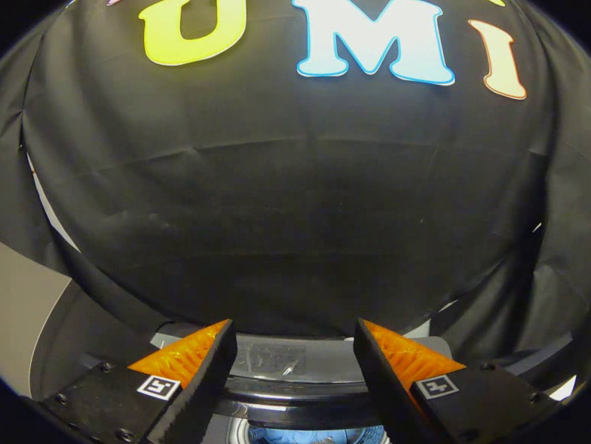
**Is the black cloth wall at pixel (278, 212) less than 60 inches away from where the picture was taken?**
Yes.

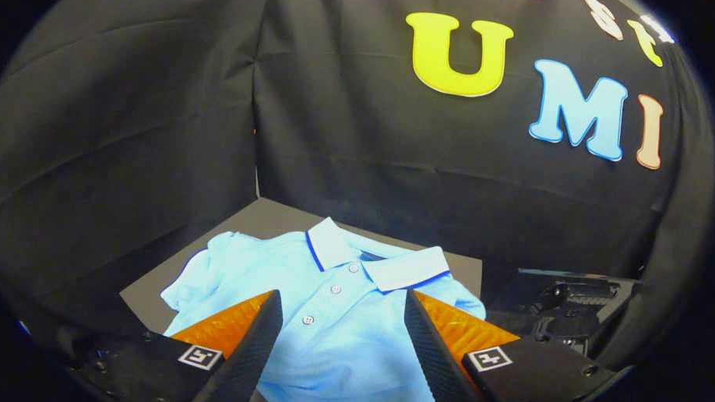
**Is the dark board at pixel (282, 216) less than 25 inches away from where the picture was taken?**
Yes.

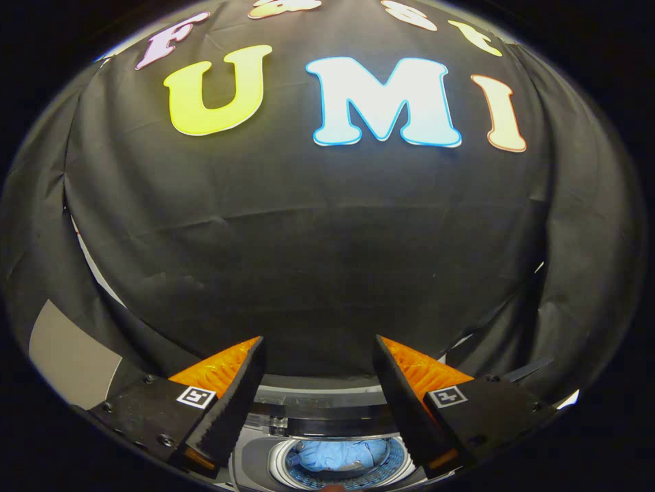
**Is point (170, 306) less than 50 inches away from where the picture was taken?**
Yes.

